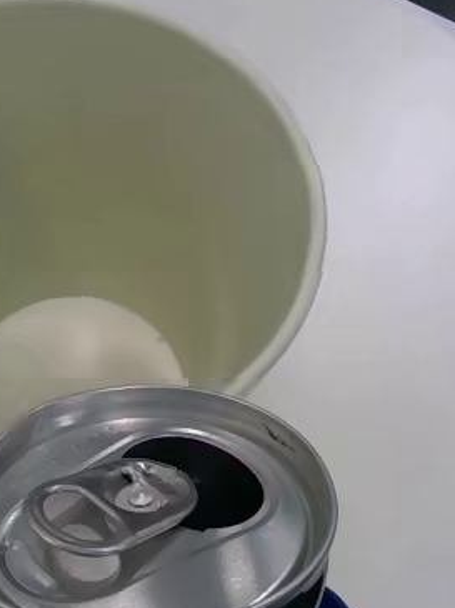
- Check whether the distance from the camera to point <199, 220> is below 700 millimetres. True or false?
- true
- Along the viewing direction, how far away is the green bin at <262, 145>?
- 11.2 inches
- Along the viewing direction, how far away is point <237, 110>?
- 11.5 inches
